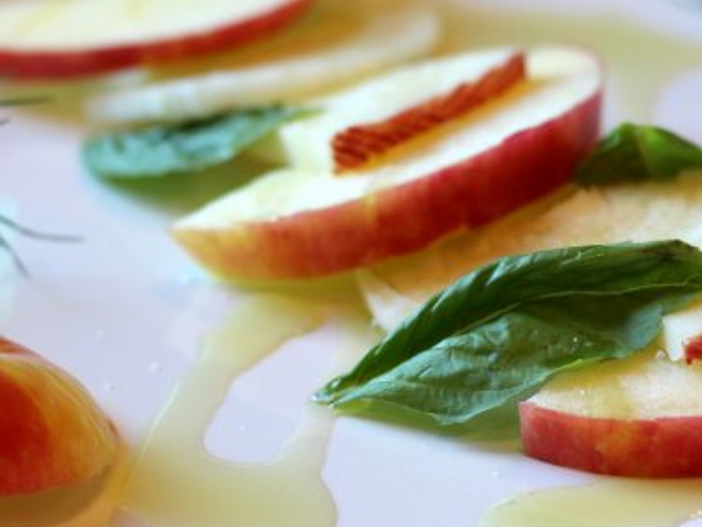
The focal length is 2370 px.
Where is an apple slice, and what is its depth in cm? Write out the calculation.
Pixel: (407, 182)
Endpoints: (202, 264), (598, 103)
Apparent size = sqrt((598 - 202)^2 + (264 - 103)^2) = 427 px
Actual size: about 6.9 cm
Distance = focal length * actual size / apparent size = 2370 * 6.9 / 427 = 38.3 cm
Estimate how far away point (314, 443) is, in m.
0.344
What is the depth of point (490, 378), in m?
0.339
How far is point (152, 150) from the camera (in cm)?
41.8
